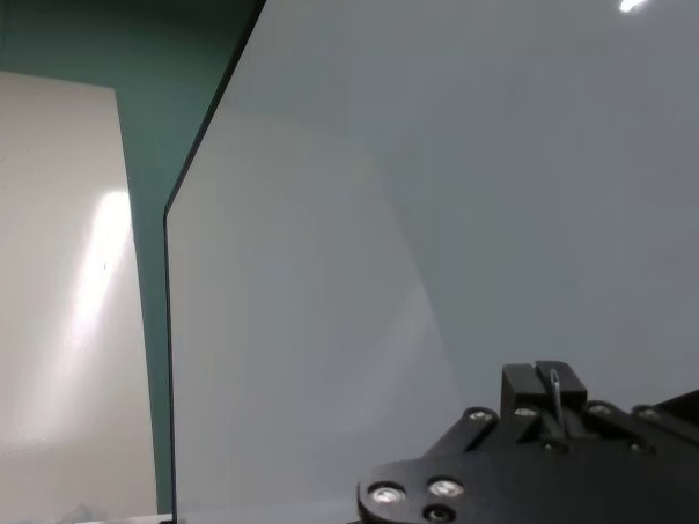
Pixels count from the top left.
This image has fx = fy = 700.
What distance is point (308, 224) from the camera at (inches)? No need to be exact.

It's roughly 20 in from the lens.

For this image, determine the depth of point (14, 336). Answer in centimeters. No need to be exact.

Estimated at 127 cm.

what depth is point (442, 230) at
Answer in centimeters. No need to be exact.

I'd say 34 cm.

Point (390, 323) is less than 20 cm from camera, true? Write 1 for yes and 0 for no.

0

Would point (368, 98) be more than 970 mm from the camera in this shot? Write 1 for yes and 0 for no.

0

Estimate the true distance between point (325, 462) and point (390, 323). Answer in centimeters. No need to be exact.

Around 11 cm.

